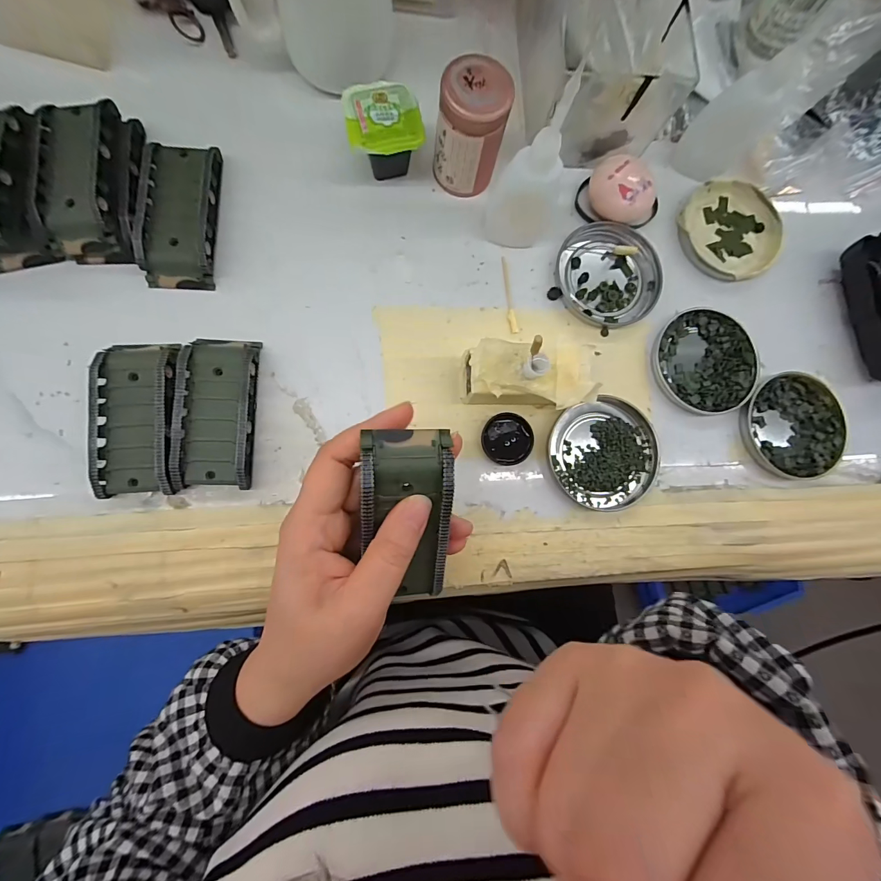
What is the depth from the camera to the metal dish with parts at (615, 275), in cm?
29.6
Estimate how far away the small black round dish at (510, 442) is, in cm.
27.5
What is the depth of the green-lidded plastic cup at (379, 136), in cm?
27.4
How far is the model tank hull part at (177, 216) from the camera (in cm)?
26.6
